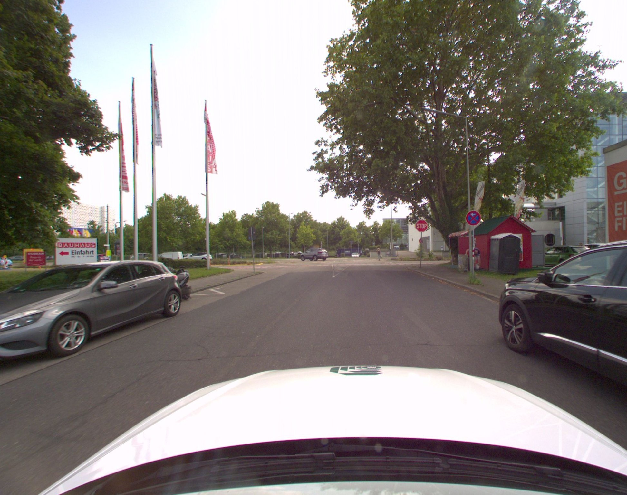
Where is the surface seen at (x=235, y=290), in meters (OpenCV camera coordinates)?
(-3.01, 1.69, 13.04)

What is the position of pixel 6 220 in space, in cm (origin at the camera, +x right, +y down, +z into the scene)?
(-1819, -158, 2131)

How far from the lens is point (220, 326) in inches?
258

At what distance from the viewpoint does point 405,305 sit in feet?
26.0

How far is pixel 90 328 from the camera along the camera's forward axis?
5823 mm

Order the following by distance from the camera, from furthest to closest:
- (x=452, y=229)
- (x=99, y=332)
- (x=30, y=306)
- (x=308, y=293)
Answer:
(x=452, y=229), (x=308, y=293), (x=99, y=332), (x=30, y=306)

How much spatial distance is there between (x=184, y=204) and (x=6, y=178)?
6657 centimetres

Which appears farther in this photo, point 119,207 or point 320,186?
point 320,186

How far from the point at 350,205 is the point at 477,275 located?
16022 mm

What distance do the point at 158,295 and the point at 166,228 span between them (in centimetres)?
7685

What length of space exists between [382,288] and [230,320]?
5911 millimetres

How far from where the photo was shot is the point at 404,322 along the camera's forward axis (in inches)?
247

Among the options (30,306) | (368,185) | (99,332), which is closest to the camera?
(30,306)

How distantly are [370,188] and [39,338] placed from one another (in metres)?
24.1

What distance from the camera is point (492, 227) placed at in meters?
16.5

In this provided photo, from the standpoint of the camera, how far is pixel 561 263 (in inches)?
140

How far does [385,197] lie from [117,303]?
21.6 meters

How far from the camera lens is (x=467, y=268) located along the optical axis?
16.5 m

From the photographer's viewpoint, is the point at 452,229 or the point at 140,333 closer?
the point at 140,333

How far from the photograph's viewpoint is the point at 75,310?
5514 mm

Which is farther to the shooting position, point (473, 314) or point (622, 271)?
point (473, 314)

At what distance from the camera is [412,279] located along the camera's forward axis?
1503cm

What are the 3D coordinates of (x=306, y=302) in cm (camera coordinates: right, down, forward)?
(-13, 153, 896)
